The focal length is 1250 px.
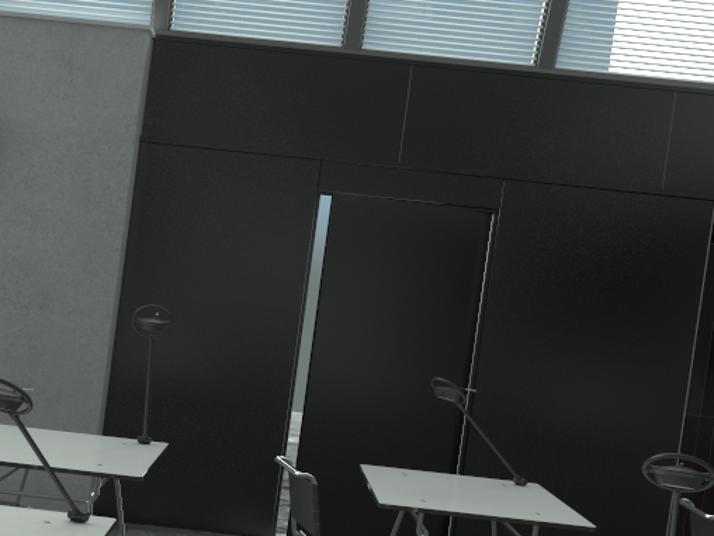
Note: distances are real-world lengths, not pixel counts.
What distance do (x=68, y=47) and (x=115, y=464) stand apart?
2.81 metres

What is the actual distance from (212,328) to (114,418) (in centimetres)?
70

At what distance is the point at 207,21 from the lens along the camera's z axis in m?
6.47

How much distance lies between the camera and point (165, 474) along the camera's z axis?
6.40m

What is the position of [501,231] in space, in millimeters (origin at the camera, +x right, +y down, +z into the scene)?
(731, -184, 6523)

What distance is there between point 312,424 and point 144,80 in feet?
6.34

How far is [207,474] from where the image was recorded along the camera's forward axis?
21.0 feet

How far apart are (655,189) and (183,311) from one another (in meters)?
2.49

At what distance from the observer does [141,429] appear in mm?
6387

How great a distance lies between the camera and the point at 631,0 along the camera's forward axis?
6.50 metres

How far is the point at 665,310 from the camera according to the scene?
6.57 meters

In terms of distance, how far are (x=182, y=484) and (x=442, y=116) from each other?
233 cm

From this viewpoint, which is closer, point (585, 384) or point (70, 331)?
point (70, 331)

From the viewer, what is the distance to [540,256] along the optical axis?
21.4ft

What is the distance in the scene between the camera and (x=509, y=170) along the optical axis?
256 inches

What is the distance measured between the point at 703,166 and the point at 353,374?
207 centimetres

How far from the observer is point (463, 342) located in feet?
21.5

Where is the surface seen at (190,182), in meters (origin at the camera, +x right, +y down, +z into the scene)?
(-0.86, -0.44, 6.42)

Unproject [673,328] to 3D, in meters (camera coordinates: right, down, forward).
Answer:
(1.61, 0.31, 6.57)
